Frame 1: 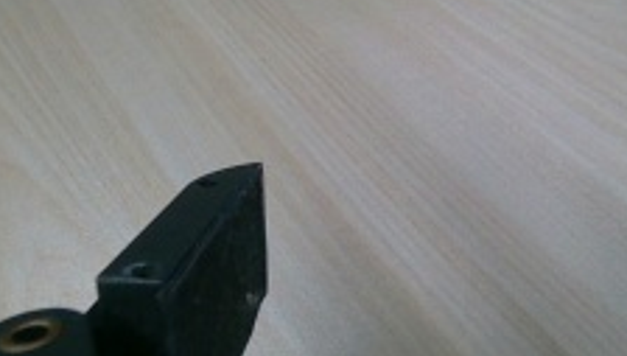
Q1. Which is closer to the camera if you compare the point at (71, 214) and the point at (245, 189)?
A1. the point at (245, 189)

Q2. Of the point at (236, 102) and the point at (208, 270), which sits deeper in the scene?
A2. the point at (236, 102)

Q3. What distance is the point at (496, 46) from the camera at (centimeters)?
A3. ~16.6 cm

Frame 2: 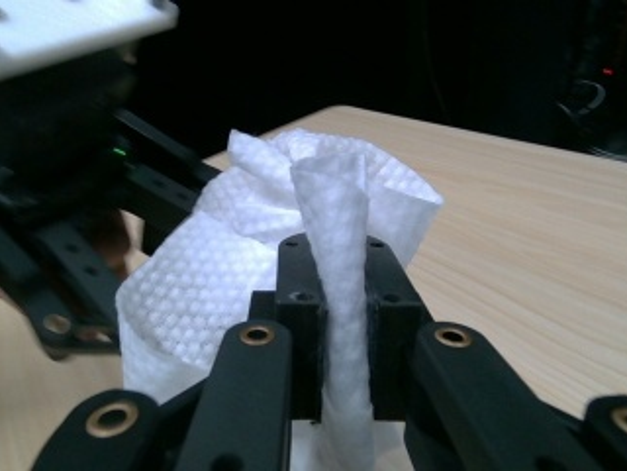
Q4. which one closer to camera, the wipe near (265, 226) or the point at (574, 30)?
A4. the wipe near (265, 226)

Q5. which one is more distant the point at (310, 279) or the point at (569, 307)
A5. the point at (569, 307)

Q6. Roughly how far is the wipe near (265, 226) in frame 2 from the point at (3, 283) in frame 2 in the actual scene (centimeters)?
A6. ~8.3 cm

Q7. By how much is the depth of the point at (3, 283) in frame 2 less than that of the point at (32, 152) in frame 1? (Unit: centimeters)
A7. 5.7 cm

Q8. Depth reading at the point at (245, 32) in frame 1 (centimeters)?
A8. ~18.9 cm

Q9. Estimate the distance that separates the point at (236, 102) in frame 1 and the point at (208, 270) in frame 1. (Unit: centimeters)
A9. ~10.3 cm

